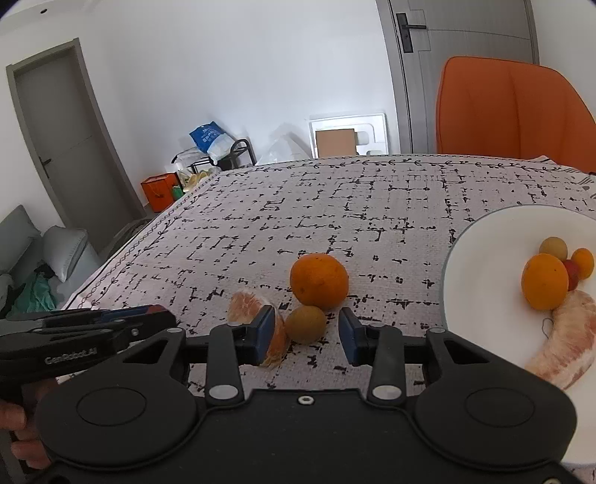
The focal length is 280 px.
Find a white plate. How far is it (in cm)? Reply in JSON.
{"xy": [484, 260], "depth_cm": 16.9}
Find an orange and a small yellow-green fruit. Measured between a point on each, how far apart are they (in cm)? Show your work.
Orange: at (319, 280), depth ≈ 18.5 cm
Small yellow-green fruit: at (306, 323), depth ≈ 17.5 cm
Offset in the image plane ≈ 2.8 cm
Depth offset = 18.5 - 17.5 = 1.0 cm
Straight-line distance = √(offset in the image plane² + depth offset²) = √(2.8² + 1.0²) = 3.0 cm
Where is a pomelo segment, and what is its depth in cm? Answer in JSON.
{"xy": [244, 304], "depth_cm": 20.4}
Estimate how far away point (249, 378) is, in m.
0.17
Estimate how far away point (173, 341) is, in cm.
7.9
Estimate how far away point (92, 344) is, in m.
0.12
